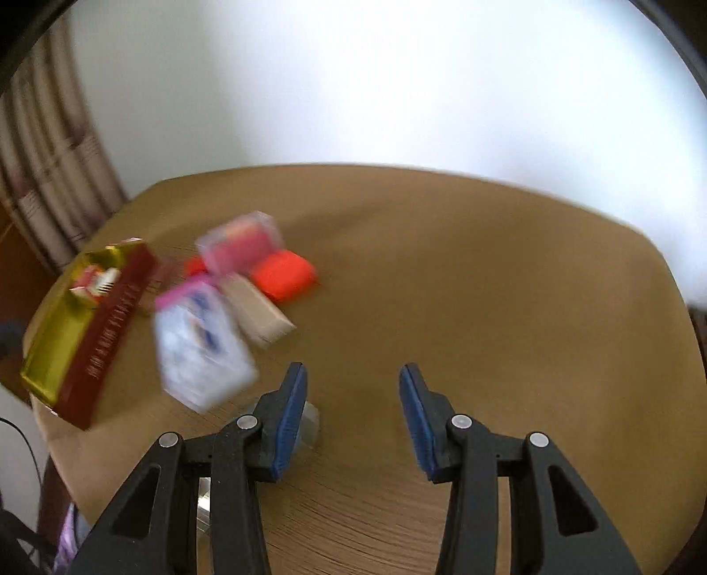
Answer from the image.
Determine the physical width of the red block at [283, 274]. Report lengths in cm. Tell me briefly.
Maybe 4.4 cm.
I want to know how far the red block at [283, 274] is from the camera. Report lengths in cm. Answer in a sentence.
It's roughly 21.4 cm from the lens.
